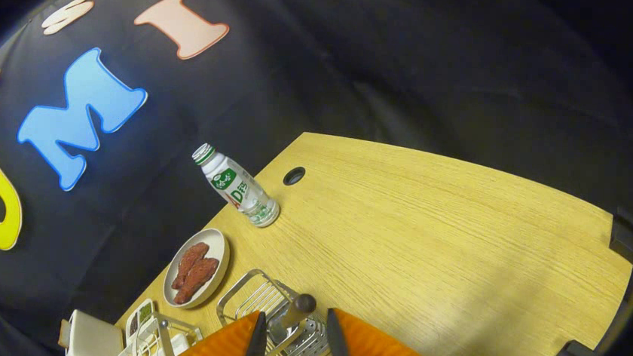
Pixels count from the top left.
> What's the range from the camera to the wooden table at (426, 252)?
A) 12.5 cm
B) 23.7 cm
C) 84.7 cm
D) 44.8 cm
B)
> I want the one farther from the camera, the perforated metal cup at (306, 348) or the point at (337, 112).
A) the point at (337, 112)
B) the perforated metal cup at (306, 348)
A)
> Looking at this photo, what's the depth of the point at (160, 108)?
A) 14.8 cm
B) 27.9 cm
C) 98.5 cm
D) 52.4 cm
D)
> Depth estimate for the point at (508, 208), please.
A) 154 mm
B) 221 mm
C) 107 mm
B)
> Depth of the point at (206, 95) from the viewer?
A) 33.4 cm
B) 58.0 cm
B)
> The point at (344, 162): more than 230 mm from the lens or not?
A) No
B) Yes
B)
